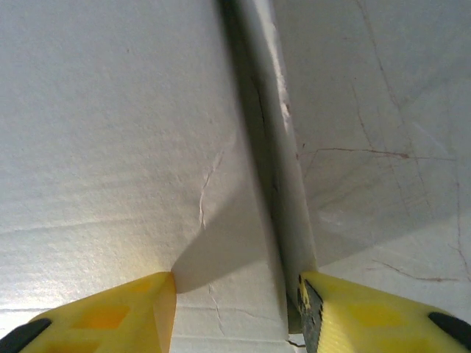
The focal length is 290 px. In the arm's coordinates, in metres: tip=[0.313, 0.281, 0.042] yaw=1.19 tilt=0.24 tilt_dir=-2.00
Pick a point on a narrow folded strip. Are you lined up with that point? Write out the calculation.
Narrow folded strip: pixel (283, 184)
Where the gripper would land: (237, 285)
Offset right in the picture ≈ 0.012 m
Offset up in the picture ≈ 0.026 m
Picture right, in the arm's axes = (cos(yaw), sin(yaw)) = (cos(1.19), sin(1.19)) = (0.372, 0.928)
Picture up, in the arm's axes = (-sin(yaw), cos(yaw)) = (-0.928, 0.372)
Move = offset right * picture right + offset up * picture up = 0.012 * (0.372, 0.928) + 0.026 * (-0.928, 0.372) = (-0.020, 0.021) m
Goal = tip + move = (0.313, 0.281) + (-0.020, 0.021) = (0.293, 0.302) m
Length of the move = sqrt((-0.020)^2 + 0.021^2) = 0.029 m
Lined up (within 0.02 m)? 0.029 >= 0.02, so no
